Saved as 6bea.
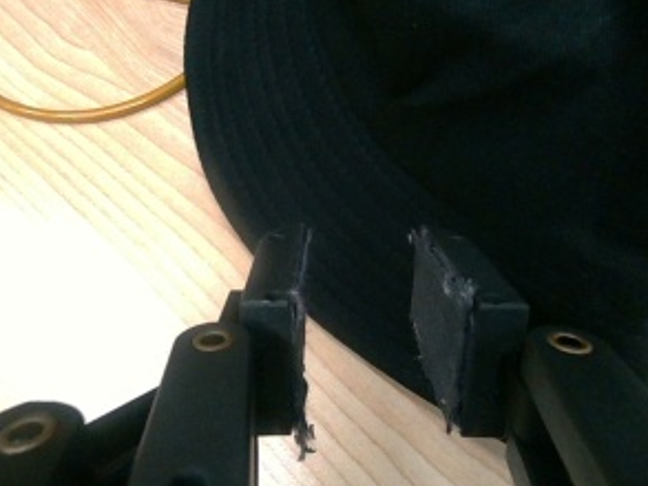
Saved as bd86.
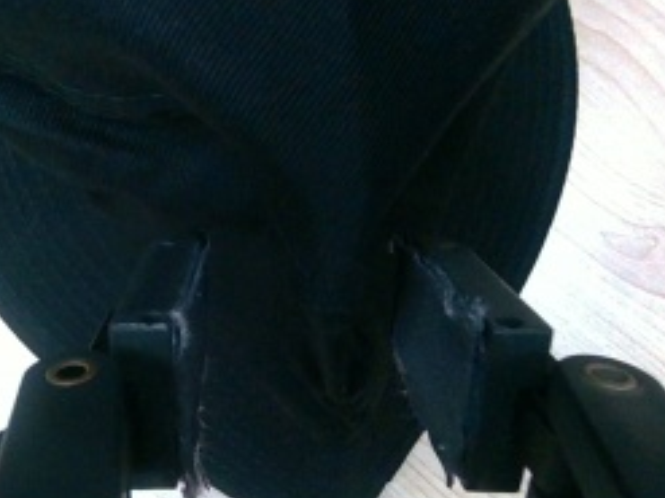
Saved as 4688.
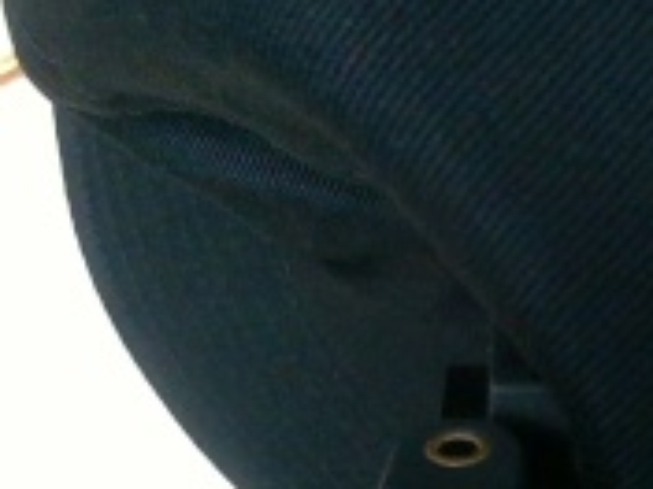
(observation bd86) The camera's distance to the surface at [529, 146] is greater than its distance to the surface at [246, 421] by 35 millimeters.
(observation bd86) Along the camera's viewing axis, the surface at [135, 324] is 71 millimeters out.
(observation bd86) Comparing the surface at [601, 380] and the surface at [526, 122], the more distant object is the surface at [526, 122].
